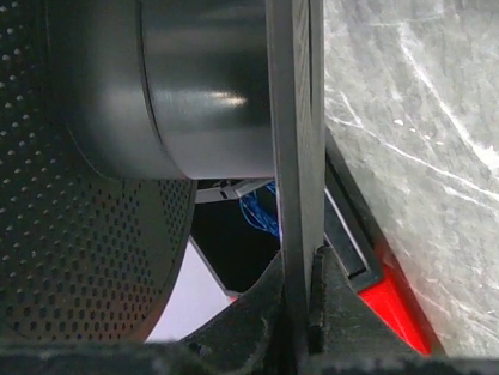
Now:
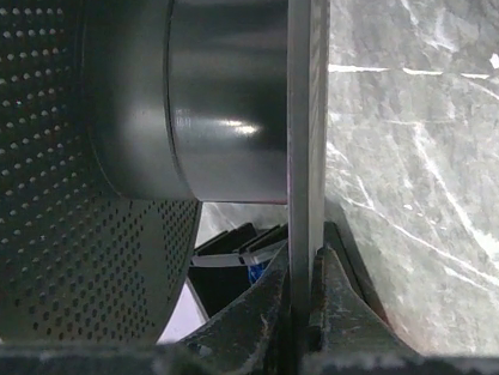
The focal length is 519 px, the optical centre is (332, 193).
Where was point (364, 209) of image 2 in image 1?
[352, 127]
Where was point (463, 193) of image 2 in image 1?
[459, 102]
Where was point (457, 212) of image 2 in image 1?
[454, 124]
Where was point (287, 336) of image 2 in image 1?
on the gripper
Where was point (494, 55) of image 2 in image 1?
out of view
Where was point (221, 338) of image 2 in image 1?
on the gripper
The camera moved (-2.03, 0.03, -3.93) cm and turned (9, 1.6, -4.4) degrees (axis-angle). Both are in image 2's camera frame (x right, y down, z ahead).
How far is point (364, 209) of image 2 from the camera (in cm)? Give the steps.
Same point in image 1: (352, 127)
Lens distortion: small
Corrected for the turn = (352, 127) rotated by (-9, -1.6, 4.4) degrees = (339, 210)
Shift in x = 339 - 364 = -25 px
Pixels from centre = 339 - 332 = 7 px
Depth = (focal length × move right - pixels from centre × move ahead) / shift = (519 × (-2.03) - 7 × (-3.93)) / (-25) = (-1053.57 - (-27.51)) / (-25) = -1026.06 / (-25) = 41.0 cm
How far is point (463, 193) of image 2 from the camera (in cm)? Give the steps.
Same point in image 1: (459, 102)
Lens distortion: small
Corrected for the turn = (459, 102) rotated by (-9, -1.6, 4.4) degrees = (445, 194)
Shift in x = 445 - 463 = -18 px
Pixels from centre = 445 - 332 = 113 px
Depth = (focal length × move right - pixels from centre × move ahead) / shift = (519 × (-2.03) - 113 × (-3.93)) / (-18) = (-1053.57 - (-444.09)) / (-18) = -609.48 / (-18) = 33.9 cm
